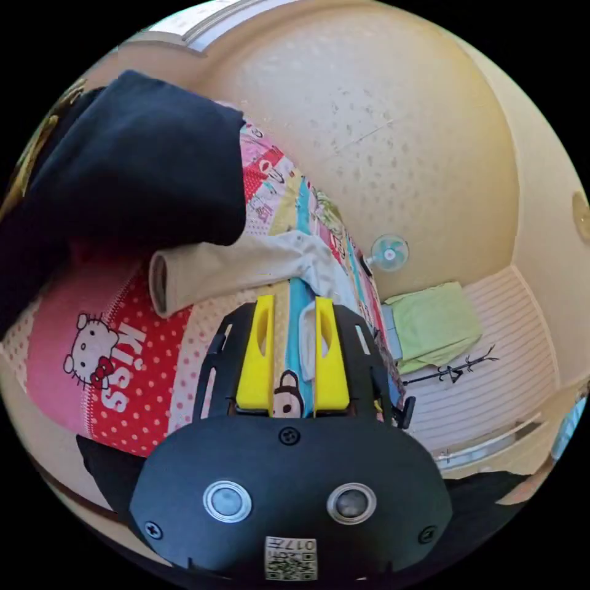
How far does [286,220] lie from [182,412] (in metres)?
0.665

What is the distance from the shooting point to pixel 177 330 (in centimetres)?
21.3

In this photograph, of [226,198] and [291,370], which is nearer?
[226,198]

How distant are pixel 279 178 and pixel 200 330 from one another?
856 mm

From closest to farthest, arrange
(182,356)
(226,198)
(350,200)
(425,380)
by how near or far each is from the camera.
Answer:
(226,198), (182,356), (350,200), (425,380)

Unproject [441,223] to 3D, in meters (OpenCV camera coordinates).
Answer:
(1.510, -0.819, 1.336)

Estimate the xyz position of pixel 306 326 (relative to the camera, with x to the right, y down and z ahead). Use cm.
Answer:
(2.3, 6.5, 45.0)

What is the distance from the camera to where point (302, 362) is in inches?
15.60

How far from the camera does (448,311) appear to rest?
1767mm

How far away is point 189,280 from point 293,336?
0.930 ft

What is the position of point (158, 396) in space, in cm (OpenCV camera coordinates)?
(-17.4, 11.8, 15.5)

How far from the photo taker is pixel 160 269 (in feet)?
0.600

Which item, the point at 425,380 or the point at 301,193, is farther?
the point at 425,380

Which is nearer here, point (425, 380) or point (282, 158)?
point (282, 158)

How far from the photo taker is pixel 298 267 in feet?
1.667

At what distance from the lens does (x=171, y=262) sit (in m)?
0.162

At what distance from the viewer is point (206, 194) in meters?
0.131

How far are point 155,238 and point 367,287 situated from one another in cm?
142.5

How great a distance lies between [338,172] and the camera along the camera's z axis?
1175 mm

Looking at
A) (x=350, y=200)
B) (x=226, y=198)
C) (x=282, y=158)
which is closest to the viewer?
(x=226, y=198)

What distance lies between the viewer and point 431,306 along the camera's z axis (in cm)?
193.5

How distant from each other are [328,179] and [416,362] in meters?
2.306

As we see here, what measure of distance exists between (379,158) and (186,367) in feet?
5.591
